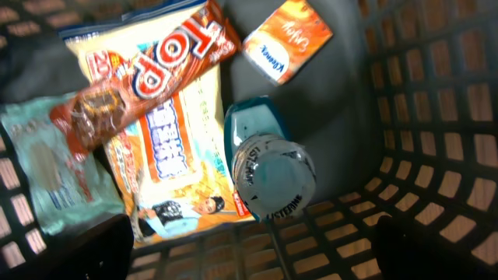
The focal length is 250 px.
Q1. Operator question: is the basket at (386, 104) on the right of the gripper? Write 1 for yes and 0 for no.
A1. 1

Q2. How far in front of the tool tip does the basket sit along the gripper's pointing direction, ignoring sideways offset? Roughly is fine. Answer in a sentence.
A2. It's 171 millimeters.

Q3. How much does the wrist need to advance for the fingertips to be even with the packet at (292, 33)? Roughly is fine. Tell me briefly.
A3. 184 millimeters forward.

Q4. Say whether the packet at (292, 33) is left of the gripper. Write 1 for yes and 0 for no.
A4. 0

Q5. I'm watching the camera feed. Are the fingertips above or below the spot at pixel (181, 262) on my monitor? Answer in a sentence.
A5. In the camera image, the fingertips are above the spot at pixel (181, 262).

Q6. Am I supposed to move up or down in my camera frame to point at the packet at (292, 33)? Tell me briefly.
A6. Looks like up.

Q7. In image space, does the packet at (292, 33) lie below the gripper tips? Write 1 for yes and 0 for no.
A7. 0.

